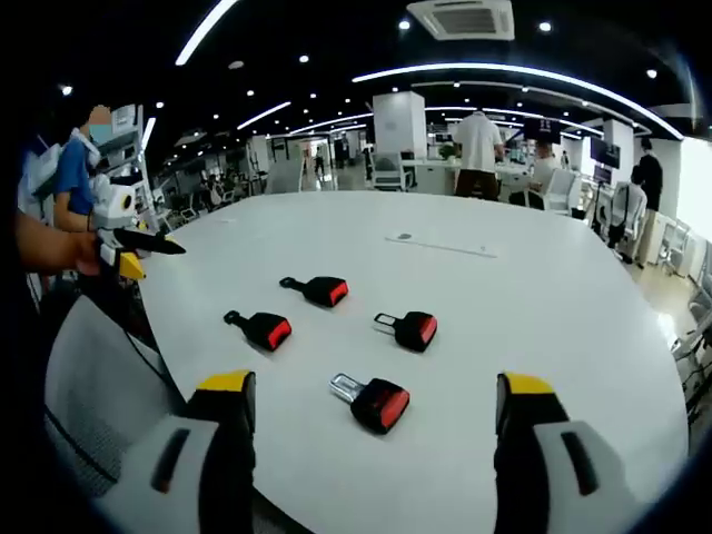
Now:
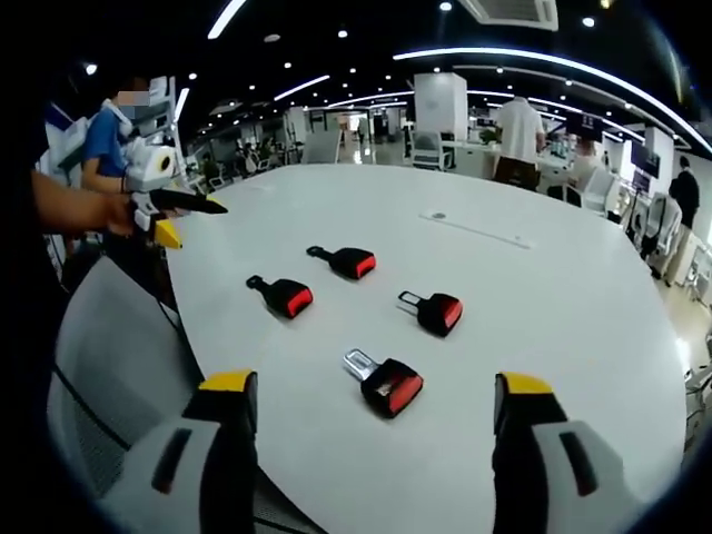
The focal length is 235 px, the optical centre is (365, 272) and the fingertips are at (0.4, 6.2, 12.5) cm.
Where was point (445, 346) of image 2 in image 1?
[425, 361]
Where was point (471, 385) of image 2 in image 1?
[457, 394]
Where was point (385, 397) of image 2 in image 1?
[376, 414]
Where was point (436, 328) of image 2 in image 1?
[414, 345]
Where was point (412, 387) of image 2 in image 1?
[400, 402]
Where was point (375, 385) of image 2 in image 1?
[364, 405]
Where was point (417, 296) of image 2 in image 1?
[392, 317]
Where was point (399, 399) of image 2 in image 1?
[390, 415]
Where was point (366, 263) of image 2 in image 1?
[339, 290]
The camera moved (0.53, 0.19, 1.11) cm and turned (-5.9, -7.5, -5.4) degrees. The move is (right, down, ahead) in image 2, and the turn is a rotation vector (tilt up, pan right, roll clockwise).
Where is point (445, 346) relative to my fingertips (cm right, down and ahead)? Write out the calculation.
Same point in image 1: (425, 361)
Lens distortion: small
With the camera's turn undone = (425, 361) rotated by (5.9, 7.5, 5.4) degrees = (449, 344)
Parallax in x = 449 - 445 = 4 px, too small to triangulate
Depth by eye: about 26.1 cm
Right of the camera: about 9.6 cm
Down from the camera: about 9.0 cm
From the fingertips = (right, down, depth) - fingertips = (9.6, 9.0, 26.1) - (0.4, 6.2, 12.5) = (9.2, 2.8, 13.6) cm
Between the fingers? no
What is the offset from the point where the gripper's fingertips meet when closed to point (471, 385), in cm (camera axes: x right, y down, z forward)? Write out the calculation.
Same point in image 1: (457, 394)
Lens distortion: too large to triangulate
Depth by eye: about 21.3 cm
Right of the camera: about 11.4 cm
Down from the camera: about 12.2 cm
From the fingertips = (right, down, depth) - fingertips = (11.4, 12.2, 21.3) - (0.4, 6.2, 12.5) = (11.0, 6.0, 8.8) cm
Between the fingers? no
